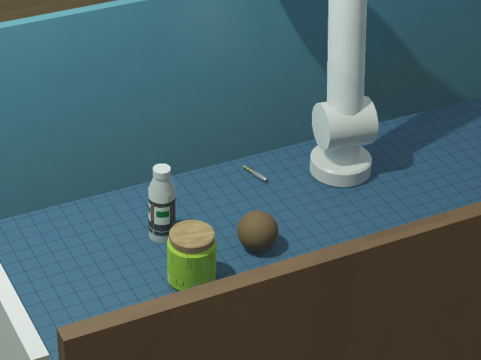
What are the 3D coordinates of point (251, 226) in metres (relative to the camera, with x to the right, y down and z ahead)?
(0.018, 0.078, 2.009)

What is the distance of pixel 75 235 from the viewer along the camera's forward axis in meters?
2.071

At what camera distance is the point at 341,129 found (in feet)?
7.056

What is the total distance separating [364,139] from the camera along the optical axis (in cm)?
218.3

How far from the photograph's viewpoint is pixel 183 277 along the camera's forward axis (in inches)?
76.09

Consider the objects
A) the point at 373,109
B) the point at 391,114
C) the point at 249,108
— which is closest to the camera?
the point at 373,109

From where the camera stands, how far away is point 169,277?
1.957m

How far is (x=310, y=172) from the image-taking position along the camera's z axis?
2.246 metres

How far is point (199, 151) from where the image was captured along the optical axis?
7.983ft

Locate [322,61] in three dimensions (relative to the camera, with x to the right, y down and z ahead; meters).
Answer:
(0.168, -0.244, 2.455)

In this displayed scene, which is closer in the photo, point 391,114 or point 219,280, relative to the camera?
point 219,280

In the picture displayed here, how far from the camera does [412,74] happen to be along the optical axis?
259.5 centimetres

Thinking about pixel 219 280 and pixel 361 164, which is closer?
pixel 219 280

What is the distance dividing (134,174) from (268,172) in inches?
11.77

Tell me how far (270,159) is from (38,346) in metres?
1.079

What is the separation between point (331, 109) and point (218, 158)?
38.5 centimetres

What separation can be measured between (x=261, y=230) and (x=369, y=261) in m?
0.786
